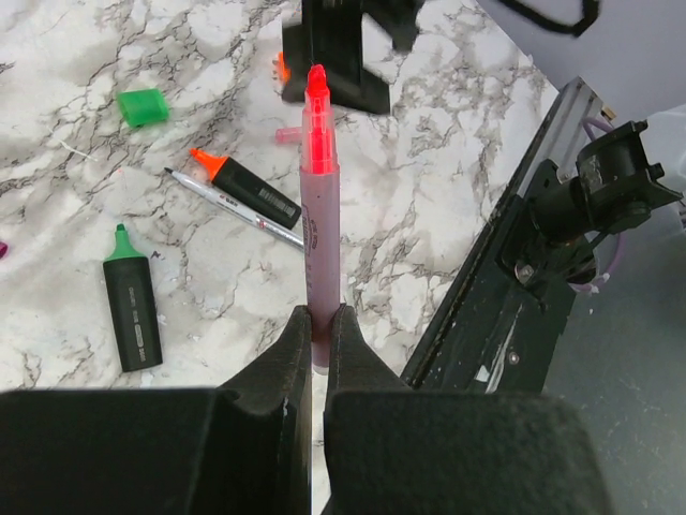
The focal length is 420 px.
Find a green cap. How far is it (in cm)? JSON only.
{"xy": [144, 106], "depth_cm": 31.7}
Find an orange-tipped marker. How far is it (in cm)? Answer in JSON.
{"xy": [229, 176], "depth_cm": 32.9}
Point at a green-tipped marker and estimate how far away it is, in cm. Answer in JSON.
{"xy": [127, 267], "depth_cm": 27.4}
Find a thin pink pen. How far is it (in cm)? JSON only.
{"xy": [319, 172], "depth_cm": 11.4}
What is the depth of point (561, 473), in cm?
3.0
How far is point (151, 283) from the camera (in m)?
0.287
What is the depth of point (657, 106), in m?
0.639
